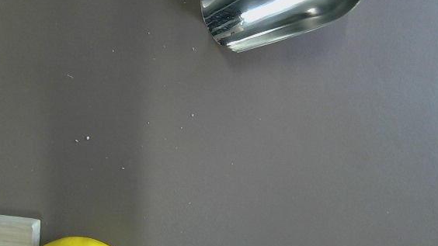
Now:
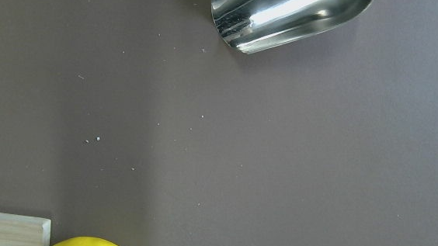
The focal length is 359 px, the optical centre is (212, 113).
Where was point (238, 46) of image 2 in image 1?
[228, 45]
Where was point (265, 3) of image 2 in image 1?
[255, 1]
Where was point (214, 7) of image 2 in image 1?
[204, 5]
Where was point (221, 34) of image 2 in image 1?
[211, 32]
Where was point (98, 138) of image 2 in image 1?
[87, 137]
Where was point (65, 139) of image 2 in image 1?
[54, 138]
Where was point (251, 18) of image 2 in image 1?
[241, 16]
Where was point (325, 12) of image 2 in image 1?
[314, 11]
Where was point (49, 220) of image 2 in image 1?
[38, 221]
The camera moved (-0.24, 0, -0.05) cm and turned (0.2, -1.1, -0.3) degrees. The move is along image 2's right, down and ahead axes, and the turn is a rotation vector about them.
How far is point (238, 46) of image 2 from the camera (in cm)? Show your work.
In image 1: (228, 45)
Lens distortion: small
Corrected for the turn = (228, 45) rotated by (-0.2, 1.1, 0.3) degrees = (235, 46)
Shift in x = 235 - 238 = -3 px, too small to triangulate
Depth by eye ≈ 33.5 cm
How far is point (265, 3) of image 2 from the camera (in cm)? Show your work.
In image 1: (255, 1)
Lens distortion: small
Corrected for the turn = (255, 1) rotated by (-0.2, 1.1, 0.3) degrees = (263, 2)
Shift in x = 263 - 265 = -2 px, too small to triangulate
Depth by eye ≈ 31.9 cm
